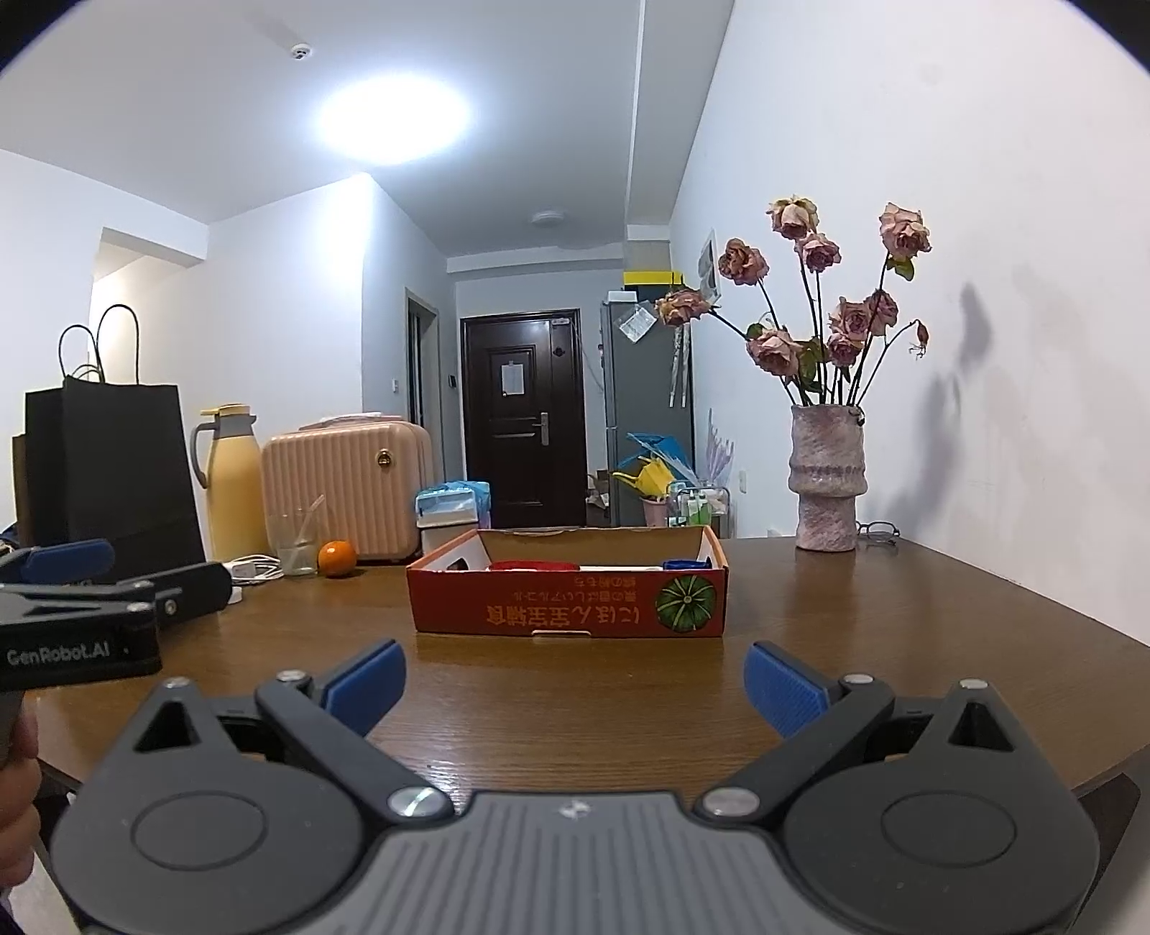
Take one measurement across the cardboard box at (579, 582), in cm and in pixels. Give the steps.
True size ≈ 32.1 cm
Opposite edges: (408, 582), (727, 582)
Size in the image = 727 - 408 = 319 px
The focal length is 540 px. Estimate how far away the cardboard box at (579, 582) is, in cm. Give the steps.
Depth = focal length × true size / size in the image = 540 × 32.1 / 319 = 54.3 cm
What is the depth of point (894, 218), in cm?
54.7
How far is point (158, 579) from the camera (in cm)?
13.8
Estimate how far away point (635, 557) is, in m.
0.723
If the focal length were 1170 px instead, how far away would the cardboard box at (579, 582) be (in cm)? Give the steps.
Depth = focal length × true size / size in the image = 1170 × 32.1 / 319 = 117.7 cm
